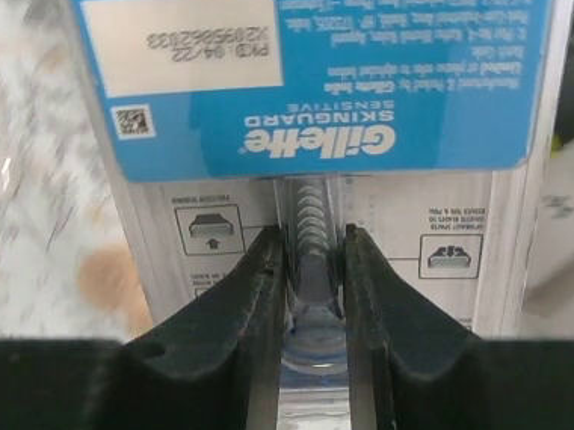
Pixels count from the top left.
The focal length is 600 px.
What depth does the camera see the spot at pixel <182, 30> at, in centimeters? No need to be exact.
approx. 11 centimeters

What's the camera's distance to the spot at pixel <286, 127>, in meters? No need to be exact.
approx. 0.12 meters

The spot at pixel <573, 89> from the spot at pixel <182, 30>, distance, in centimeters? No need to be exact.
approx. 29 centimeters

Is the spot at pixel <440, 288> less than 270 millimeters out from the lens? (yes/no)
yes

